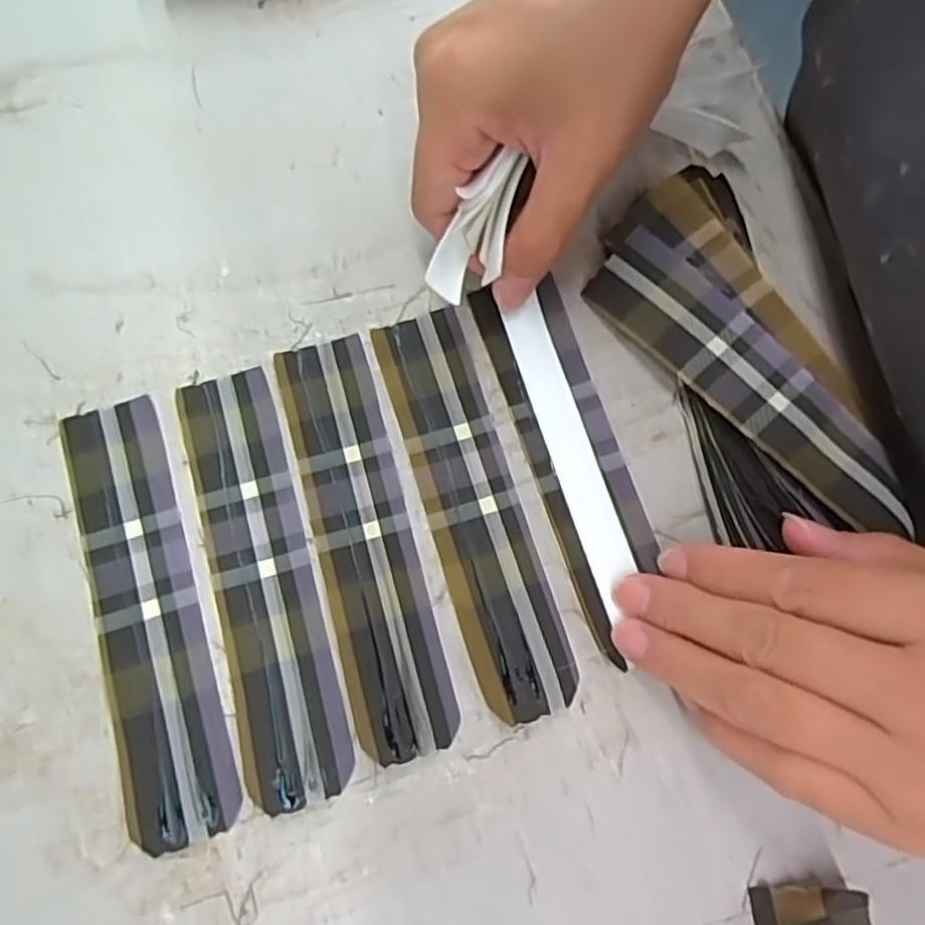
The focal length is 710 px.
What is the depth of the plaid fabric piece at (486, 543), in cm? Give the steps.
Endpoints: (409, 320), (542, 715)
Actual span ≈ 14.1 cm
Apparent span = √((542 - 409)² + (715 - 320)²) = 417 px
Distance = focal length × actual span / apparent span = 710 × 14.1 / 417 = 24.0 cm
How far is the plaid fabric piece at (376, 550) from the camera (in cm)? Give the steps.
Endpoints: (319, 349), (417, 755)
Actual span ≈ 14.0 cm
Apparent span = √((417 - 319)² + (755 - 349)²) = 418 px
Distance = focal length × actual span / apparent span = 710 × 14.0 / 418 = 23.8 cm
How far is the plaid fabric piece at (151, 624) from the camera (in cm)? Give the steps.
Endpoints: (96, 409), (191, 842)
Actual span ≈ 14.2 cm
Apparent span = √((191 - 96)² + (842 - 409)²) = 443 px
Distance = focal length × actual span / apparent span = 710 × 14.2 / 443 = 22.8 cm
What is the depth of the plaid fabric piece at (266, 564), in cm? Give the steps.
Endpoints: (223, 380), (308, 804)
Actual span ≈ 14.0 cm
Apparent span = √((308 - 223)² + (804 - 380)²) = 432 px
Distance = focal length × actual span / apparent span = 710 × 14.0 / 432 = 23.0 cm
